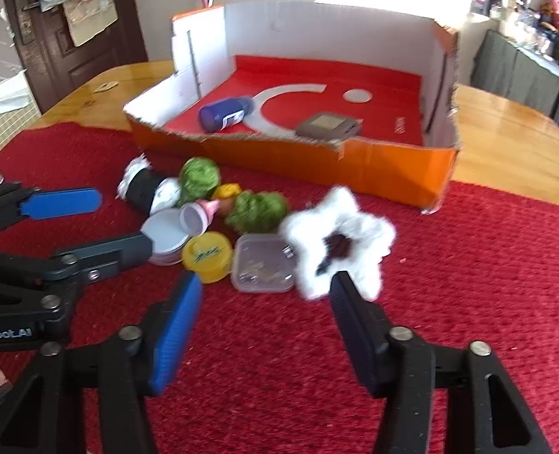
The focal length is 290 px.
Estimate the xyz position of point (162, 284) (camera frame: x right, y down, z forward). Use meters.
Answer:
(-0.069, 0.035, 0.159)

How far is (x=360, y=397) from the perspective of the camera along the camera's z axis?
11.4 cm

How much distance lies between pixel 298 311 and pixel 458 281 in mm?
101

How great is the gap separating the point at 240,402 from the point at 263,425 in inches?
0.63

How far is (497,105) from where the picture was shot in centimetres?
31.7

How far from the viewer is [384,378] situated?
66mm

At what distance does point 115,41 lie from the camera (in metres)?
1.110

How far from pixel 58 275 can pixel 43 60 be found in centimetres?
139.0

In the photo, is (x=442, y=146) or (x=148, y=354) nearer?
(x=148, y=354)

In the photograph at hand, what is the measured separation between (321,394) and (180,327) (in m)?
0.075

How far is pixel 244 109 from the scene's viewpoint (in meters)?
0.255

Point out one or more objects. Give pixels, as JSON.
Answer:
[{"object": "white fluffy ring", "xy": [340, 245]}, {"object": "clear square container", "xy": [264, 270]}]

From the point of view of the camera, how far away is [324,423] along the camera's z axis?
10.8cm

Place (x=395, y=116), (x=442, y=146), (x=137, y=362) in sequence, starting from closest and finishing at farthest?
(x=137, y=362)
(x=442, y=146)
(x=395, y=116)

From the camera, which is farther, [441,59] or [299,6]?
[299,6]

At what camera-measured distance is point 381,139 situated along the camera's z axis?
23.8cm

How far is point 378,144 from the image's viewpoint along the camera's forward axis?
147 mm

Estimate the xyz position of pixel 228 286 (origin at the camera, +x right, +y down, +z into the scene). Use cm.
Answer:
(-2.9, 3.4, 15.8)
